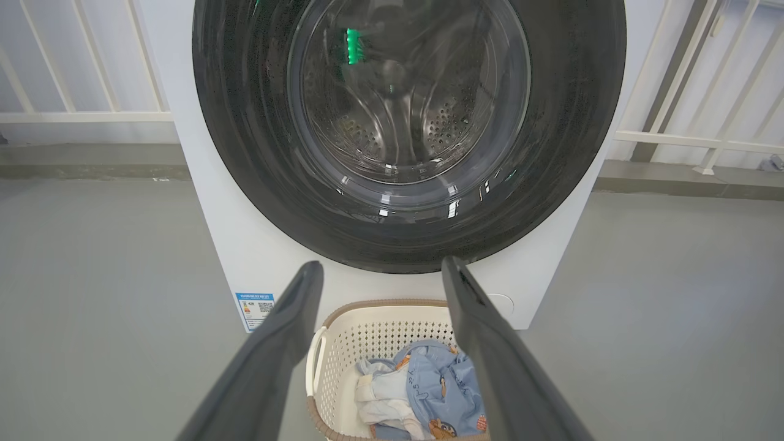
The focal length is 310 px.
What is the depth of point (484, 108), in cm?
41.1
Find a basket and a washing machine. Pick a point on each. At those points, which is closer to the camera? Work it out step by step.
Basket: pixel (369, 329), depth ~ 53.9 cm
Washing machine: pixel (395, 123), depth ~ 43.5 cm
Comparison: 43.5 < 53.9
Closer to the camera: washing machine
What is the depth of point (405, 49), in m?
0.38
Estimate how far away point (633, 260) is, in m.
0.87
